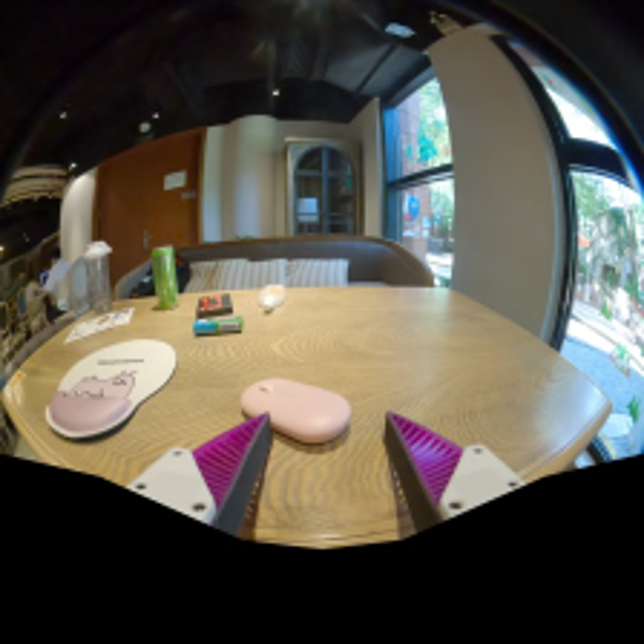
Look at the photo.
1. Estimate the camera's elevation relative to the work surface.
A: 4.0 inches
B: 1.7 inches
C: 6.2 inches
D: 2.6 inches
C
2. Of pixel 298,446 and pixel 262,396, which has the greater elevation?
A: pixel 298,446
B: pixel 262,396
B
